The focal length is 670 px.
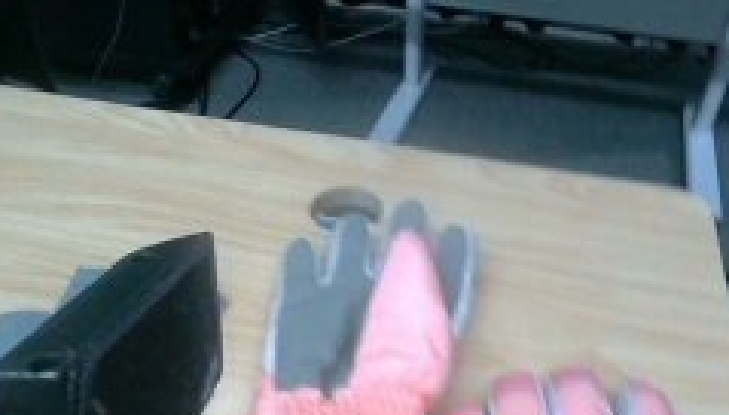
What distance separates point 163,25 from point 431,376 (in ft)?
5.00

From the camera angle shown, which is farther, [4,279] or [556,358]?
[4,279]

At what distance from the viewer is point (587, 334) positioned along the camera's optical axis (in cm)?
36.7

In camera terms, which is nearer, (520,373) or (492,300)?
(520,373)

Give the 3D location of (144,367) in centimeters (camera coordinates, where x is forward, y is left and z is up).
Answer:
(7.5, 2.4, -1.8)

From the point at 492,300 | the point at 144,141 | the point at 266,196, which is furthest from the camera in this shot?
the point at 144,141

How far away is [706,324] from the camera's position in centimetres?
36.9

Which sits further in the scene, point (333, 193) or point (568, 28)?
point (568, 28)

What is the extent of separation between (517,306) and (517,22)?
6.045 feet

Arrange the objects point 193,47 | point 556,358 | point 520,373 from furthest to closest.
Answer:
point 193,47 > point 556,358 > point 520,373

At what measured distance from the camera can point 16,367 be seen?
0.06 metres

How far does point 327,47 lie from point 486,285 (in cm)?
170.2

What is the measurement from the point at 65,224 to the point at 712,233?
0.43 metres

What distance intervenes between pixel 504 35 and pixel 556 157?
671 millimetres

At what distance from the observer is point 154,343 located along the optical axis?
0.08 m

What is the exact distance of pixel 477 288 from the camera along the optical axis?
0.40 m

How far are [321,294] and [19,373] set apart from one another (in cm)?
29.4

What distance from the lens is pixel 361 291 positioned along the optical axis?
0.35m

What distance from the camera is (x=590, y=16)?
4.981 feet

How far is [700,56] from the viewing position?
1.99 m

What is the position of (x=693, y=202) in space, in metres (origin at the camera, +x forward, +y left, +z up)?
(0.460, -0.238, 0.003)

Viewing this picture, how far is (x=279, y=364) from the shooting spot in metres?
0.32

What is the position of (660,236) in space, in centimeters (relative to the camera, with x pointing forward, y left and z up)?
(43.1, -20.0, -2.0)
